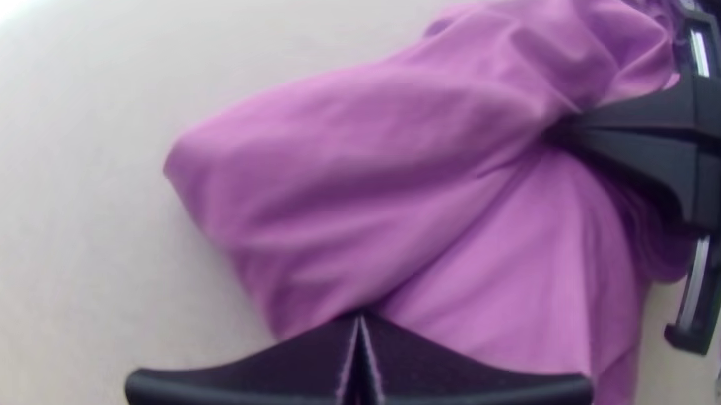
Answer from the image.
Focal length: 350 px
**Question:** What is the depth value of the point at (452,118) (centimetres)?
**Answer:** Depth: 11.0 centimetres.

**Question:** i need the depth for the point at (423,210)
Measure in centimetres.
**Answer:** About 10.5 centimetres.

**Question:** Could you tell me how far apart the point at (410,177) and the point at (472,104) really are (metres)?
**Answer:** Straight line: 0.035 metres.

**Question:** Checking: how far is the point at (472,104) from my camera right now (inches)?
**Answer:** The camera is 4.4 inches from the point at (472,104).

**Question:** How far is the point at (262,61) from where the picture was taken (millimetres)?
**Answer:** The depth is 91 millimetres.

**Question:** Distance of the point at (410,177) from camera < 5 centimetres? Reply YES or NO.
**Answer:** NO

